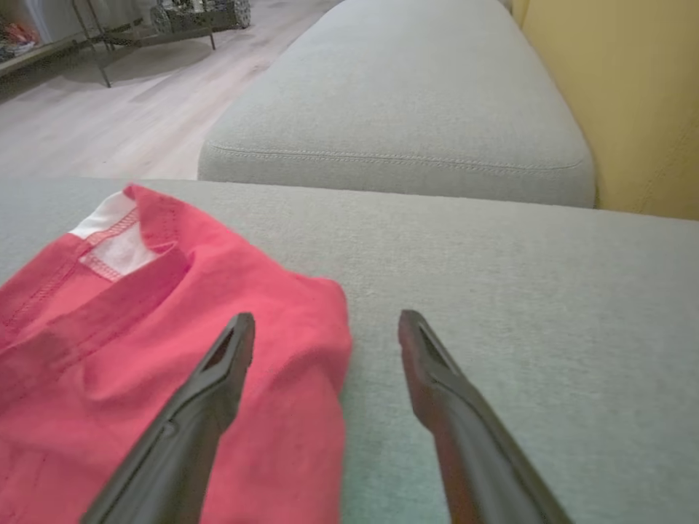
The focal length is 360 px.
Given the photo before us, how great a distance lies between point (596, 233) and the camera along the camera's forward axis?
11.30 inches

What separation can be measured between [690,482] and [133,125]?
1.694m

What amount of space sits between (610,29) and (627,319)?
500 millimetres

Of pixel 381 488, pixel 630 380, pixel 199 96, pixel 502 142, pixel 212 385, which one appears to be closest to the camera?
pixel 212 385

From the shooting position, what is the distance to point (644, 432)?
0.176m

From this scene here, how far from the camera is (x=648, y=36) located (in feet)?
1.384

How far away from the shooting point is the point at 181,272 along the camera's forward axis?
5.89 inches

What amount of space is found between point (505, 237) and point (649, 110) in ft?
0.927

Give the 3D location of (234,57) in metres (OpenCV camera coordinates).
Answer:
(-0.638, -1.133, 1.951)

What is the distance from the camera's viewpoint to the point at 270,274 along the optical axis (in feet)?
0.502

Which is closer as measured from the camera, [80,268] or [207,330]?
[207,330]

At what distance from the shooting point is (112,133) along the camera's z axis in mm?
1315

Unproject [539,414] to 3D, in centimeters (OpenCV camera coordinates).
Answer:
(9.1, 7.4, 18.2)

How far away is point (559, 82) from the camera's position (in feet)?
2.193

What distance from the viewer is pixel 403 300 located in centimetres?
23.2

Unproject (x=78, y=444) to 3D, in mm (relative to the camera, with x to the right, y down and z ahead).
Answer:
(-92, 62, 114)

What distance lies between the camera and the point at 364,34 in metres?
0.774

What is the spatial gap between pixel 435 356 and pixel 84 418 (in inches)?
4.69

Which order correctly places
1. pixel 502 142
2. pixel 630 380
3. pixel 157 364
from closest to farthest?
pixel 157 364, pixel 630 380, pixel 502 142

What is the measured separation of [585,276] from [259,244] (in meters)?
0.226

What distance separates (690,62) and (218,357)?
1.628ft

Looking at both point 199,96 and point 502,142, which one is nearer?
point 502,142

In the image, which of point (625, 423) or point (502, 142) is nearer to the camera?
point (625, 423)
